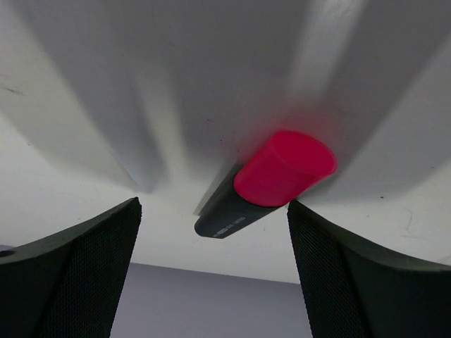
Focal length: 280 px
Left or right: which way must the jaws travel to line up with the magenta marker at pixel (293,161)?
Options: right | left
right
